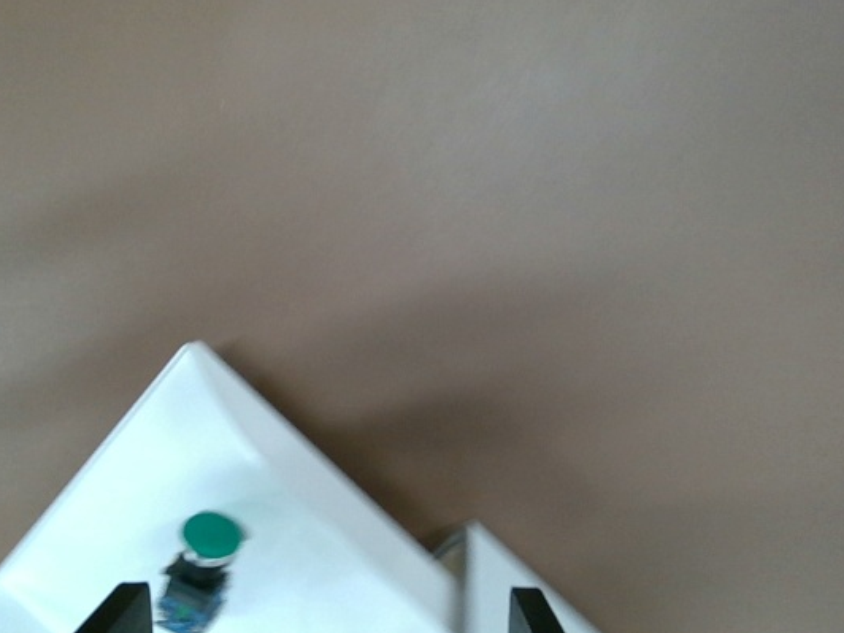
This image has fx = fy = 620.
Relative to the gripper, the round green cap seen at x=211, y=535 is on the left.
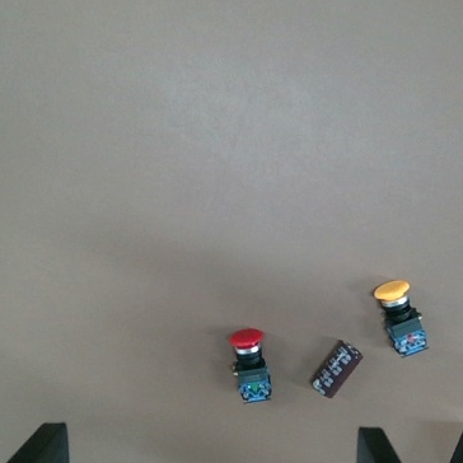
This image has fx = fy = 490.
Relative to the gripper, the red-capped button seen at x=248, y=337 is on the right.
